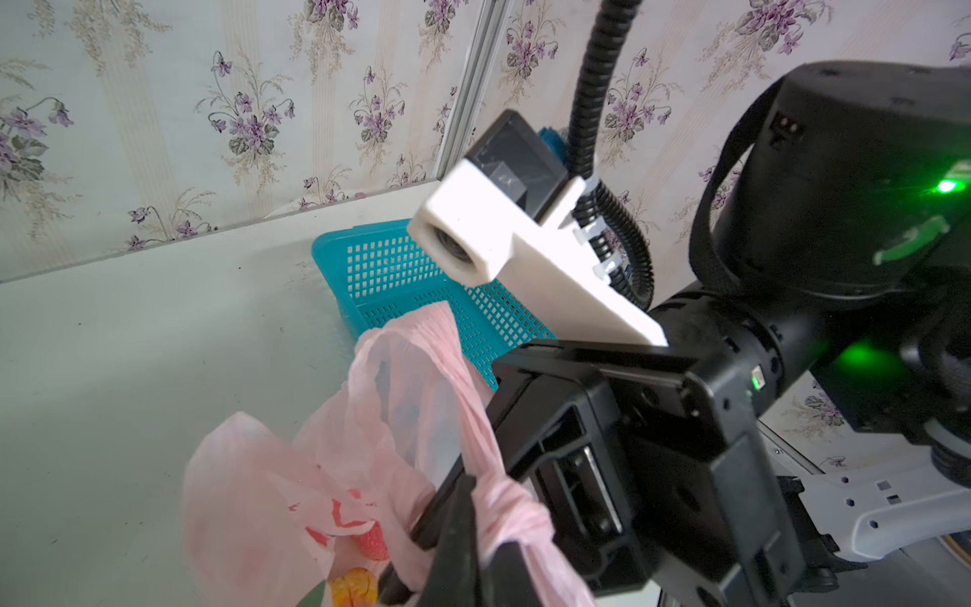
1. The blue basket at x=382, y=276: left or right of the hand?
Left
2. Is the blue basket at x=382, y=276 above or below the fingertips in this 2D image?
Above
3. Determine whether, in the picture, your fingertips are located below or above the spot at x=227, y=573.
Above
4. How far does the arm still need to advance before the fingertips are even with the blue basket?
39.3 cm
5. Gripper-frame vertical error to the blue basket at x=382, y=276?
Down: 10.8 cm
